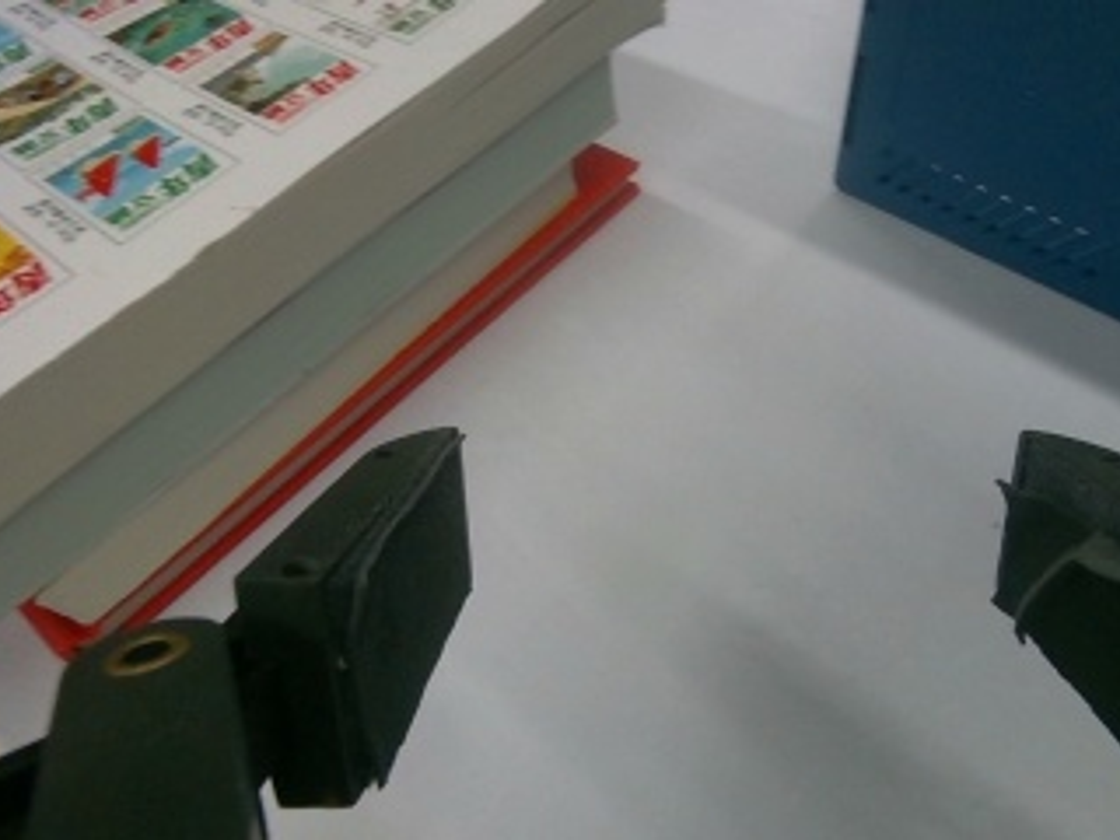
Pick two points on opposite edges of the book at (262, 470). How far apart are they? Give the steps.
Actual size ~ 16.9 cm
Opposite edges: (50, 642), (635, 169)
Size in the image = sqrt((635 - 50)**2 + (642 - 169)**2) = 752 px
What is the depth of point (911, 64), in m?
0.178
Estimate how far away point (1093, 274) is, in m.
0.183
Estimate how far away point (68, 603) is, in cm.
13.7
